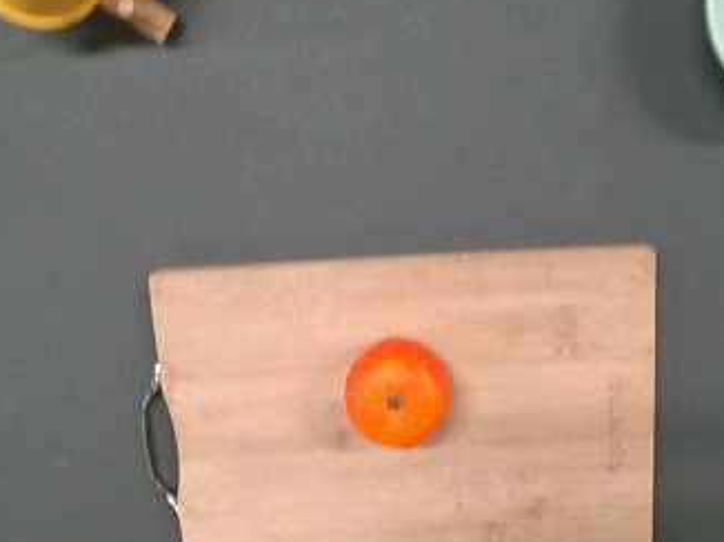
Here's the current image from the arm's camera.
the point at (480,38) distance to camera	0.552 meters
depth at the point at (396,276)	0.562 meters
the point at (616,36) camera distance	0.545 meters
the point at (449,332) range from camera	0.563 meters
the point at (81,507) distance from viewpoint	0.611 meters
